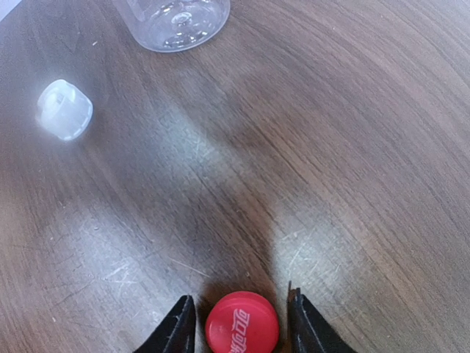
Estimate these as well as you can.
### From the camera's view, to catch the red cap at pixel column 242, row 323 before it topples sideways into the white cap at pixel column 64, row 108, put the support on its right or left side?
left

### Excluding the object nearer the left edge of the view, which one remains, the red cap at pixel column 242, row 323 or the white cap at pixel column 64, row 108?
the red cap

